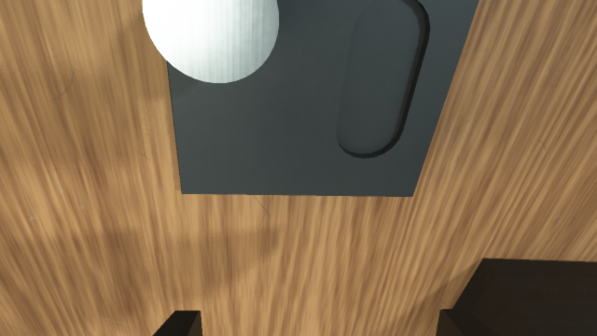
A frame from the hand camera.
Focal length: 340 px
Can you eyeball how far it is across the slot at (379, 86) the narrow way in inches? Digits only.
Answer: 1.2
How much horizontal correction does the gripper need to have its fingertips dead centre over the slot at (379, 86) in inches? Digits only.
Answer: 2.2
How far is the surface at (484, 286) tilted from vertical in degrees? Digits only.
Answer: 0
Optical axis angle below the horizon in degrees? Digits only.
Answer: 57
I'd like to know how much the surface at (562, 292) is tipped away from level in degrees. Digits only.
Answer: 90
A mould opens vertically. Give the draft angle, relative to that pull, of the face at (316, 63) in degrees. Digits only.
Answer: 90
